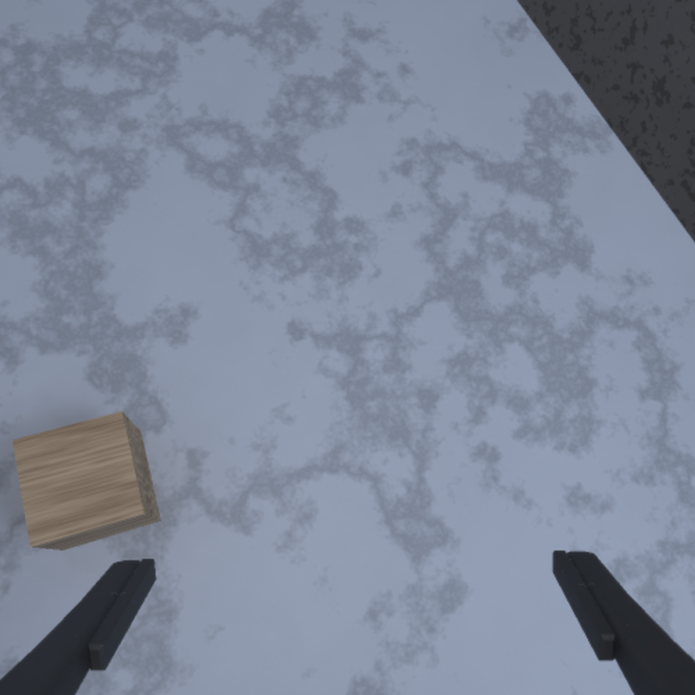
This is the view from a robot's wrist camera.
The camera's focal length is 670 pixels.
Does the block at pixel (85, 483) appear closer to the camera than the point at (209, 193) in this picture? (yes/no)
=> Yes
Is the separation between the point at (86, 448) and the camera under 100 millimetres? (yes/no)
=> No
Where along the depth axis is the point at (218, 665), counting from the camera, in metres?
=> 0.241 metres or so.
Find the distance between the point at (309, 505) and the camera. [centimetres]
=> About 26.2 centimetres from the camera.
